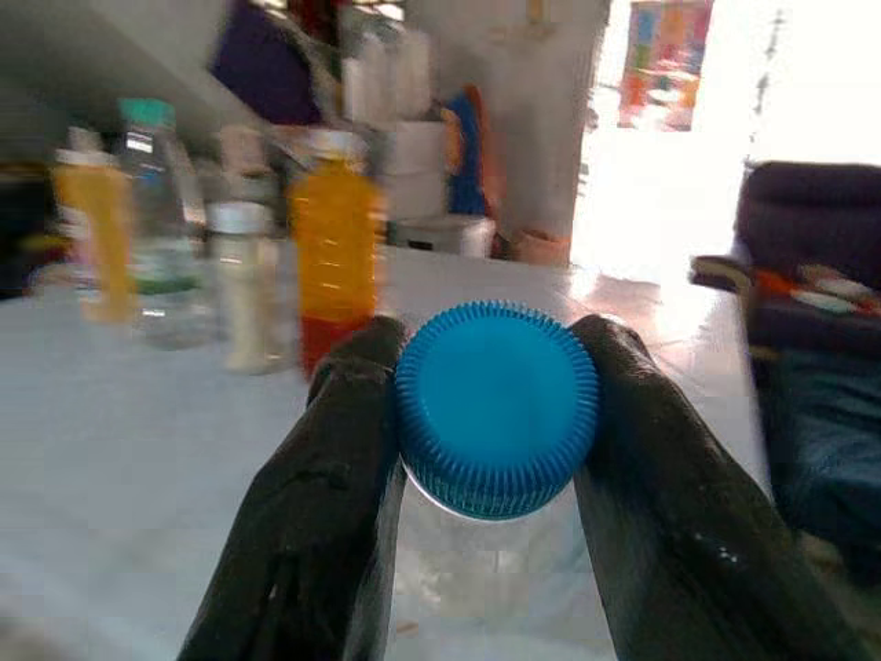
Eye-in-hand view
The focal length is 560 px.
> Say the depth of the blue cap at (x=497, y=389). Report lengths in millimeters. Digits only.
77
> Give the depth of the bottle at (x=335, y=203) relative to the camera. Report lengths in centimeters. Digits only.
38.4
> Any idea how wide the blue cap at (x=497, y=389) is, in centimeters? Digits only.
2.7
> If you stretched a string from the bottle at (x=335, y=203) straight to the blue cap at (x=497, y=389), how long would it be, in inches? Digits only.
13.0
